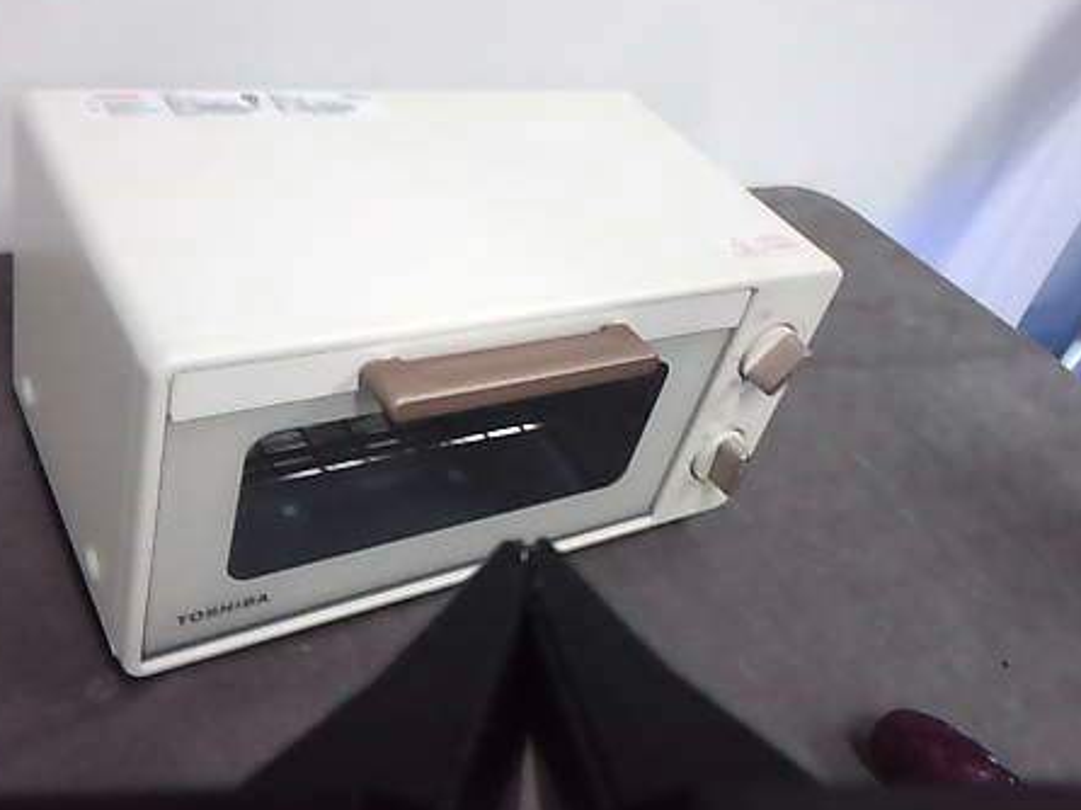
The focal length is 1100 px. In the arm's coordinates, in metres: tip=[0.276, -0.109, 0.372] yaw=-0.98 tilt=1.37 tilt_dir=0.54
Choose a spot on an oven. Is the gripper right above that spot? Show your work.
Oven: pixel (408, 355)
Going straight down, the gripper lands: below the picture
Offset right in the picture ≈ -0.013 m
Offset up in the picture ≈ 0.282 m
Picture right, in the arm's axes = (cos(yaw), sin(yaw)) = (cos(-0.98), sin(-0.98)) = (0.557, -0.830)
Picture up, in the arm's axes = (-sin(yaw), cos(yaw)) = (0.830, 0.557)
Move = offset right * picture right + offset up * picture up = -0.013 * (0.557, -0.830) + 0.282 * (0.830, 0.557) = (0.227, 0.168) m
Goal = tip + move = (0.276, -0.109) + (0.227, 0.168) = (0.503, 0.059) m
Distance to move = sqrt(0.227^2 + 0.168^2) = 0.282 m
Lined up (within 0.02 m)? 0.282 >= 0.02, so no
